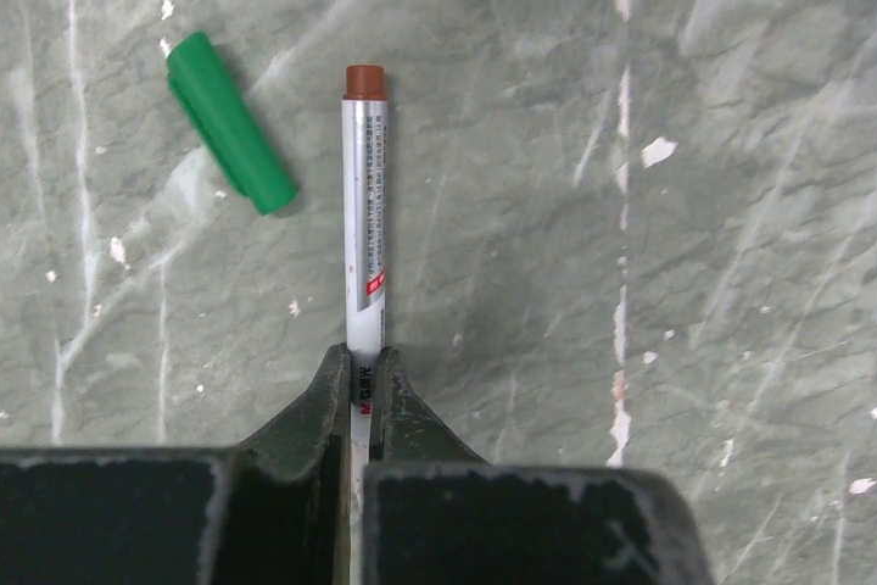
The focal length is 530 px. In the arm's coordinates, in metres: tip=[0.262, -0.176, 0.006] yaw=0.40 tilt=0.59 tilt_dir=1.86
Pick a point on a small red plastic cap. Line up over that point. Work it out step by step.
Small red plastic cap: pixel (364, 76)
Where the gripper would land: (372, 352)
Gap right in the image ≈ -0.003 m
Gap up in the image ≈ 0.073 m
Image right, in the arm's axes = (cos(yaw), sin(yaw)) = (cos(0.40), sin(0.40)) = (0.921, 0.389)
Image up, in the arm's axes = (-sin(yaw), cos(yaw)) = (-0.389, 0.921)
Move = gap right × image right + gap up × image up = -0.003 × (0.921, 0.389) + 0.073 × (-0.389, 0.921) = (-0.031, 0.066) m
Goal = tip + move = (0.262, -0.176) + (-0.031, 0.066) = (0.231, -0.110) m
Distance to move = √((-0.031)² + 0.066²) = 0.073 m
Already lined up (within 0.02 m)? 0.073 ≥ 0.02, so no
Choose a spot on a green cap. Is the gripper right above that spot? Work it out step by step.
Green cap: pixel (207, 94)
Where the gripper would land: (372, 352)
Gap right in the image ≈ -0.038 m
Gap up in the image ≈ 0.068 m
Image right, in the arm's axes = (cos(yaw), sin(yaw)) = (cos(0.40), sin(0.40)) = (0.921, 0.389)
Image up, in the arm's axes = (-sin(yaw), cos(yaw)) = (-0.389, 0.921)
Move = gap right × image right + gap up × image up = -0.038 × (0.921, 0.389) + 0.068 × (-0.389, 0.921) = (-0.061, 0.048) m
Goal = tip + move = (0.262, -0.176) + (-0.061, 0.048) = (0.201, -0.128) m
Distance to move = √((-0.061)² + 0.048²) = 0.078 m
Lined up (within 0.02 m)? 0.078 ≥ 0.02, so no
